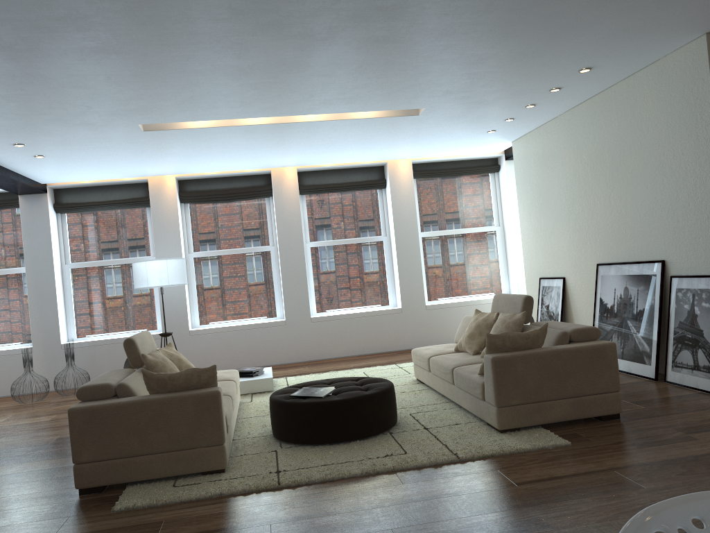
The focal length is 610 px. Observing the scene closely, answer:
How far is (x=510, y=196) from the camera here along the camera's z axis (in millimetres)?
10073

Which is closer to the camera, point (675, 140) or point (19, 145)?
point (675, 140)

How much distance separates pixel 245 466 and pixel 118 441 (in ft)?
2.87

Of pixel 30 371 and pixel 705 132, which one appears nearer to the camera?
pixel 705 132

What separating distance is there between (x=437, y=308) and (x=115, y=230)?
519 cm

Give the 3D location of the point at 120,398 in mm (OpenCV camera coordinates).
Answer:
(-1623, 913, 4251)

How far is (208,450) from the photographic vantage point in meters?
4.20

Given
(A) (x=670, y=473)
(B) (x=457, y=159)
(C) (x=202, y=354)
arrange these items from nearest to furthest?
(A) (x=670, y=473) < (C) (x=202, y=354) < (B) (x=457, y=159)

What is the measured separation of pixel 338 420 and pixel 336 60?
2812 mm

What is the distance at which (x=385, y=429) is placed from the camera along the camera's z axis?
190 inches

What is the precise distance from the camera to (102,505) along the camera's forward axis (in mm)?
3853

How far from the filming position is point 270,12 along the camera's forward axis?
3.90m

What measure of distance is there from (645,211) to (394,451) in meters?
3.65

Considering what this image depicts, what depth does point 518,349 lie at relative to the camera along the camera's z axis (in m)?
4.67

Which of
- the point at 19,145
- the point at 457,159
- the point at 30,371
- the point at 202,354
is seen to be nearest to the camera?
the point at 19,145

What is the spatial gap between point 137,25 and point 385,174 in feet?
21.0

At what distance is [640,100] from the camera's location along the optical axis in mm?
6023

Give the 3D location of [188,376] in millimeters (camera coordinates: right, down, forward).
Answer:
(-1160, 764, 4276)

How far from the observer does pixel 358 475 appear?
12.9 feet

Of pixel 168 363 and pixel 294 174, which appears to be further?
pixel 294 174

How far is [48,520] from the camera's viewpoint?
368cm

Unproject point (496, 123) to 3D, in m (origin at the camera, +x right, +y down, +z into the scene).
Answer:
(1.78, -1.80, 7.75)

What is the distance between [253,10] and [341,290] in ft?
21.1
